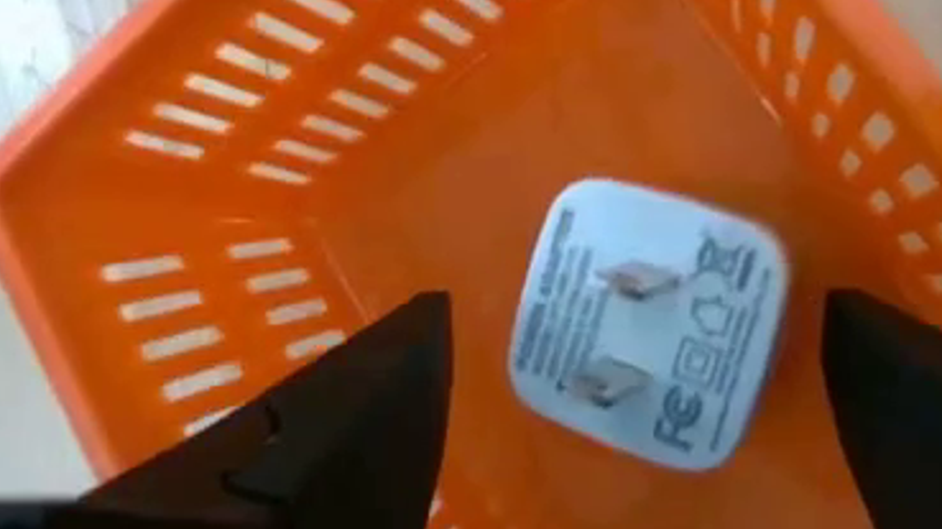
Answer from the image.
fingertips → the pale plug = 0.004 meters
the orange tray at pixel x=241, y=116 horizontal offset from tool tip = 0.063 meters left
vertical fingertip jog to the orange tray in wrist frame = 0.019 meters up
